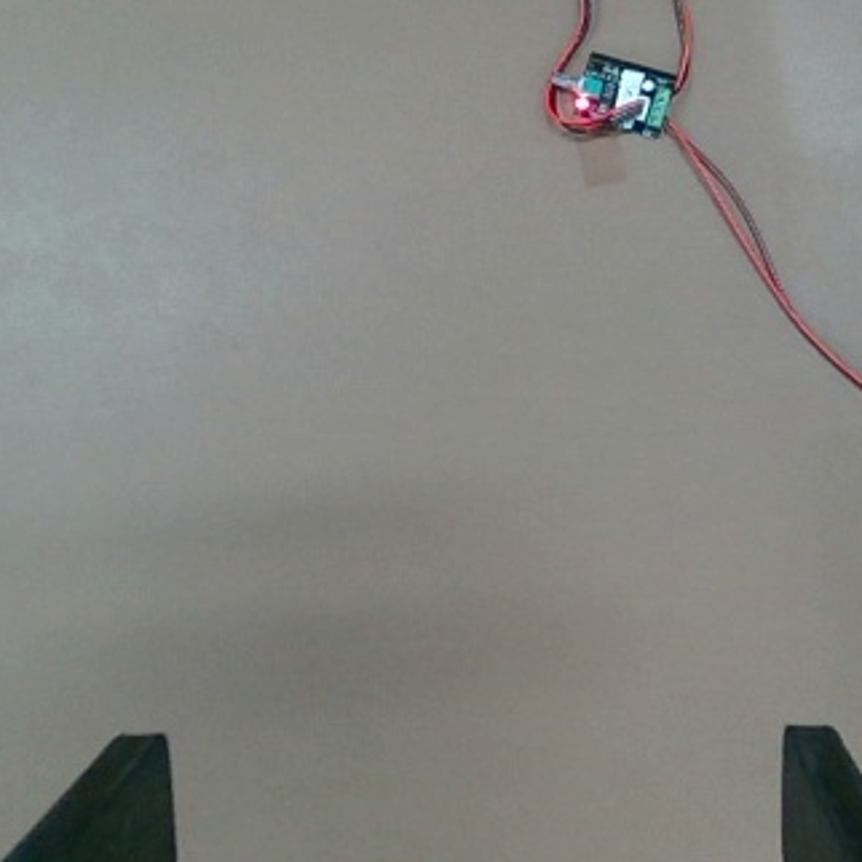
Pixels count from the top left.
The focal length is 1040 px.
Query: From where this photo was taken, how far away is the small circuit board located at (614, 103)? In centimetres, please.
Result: 55.9
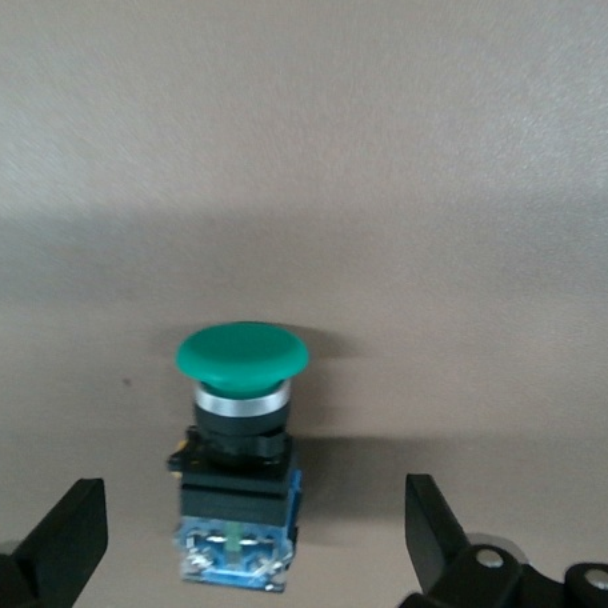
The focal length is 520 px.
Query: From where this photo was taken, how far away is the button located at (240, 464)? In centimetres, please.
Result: 15.3
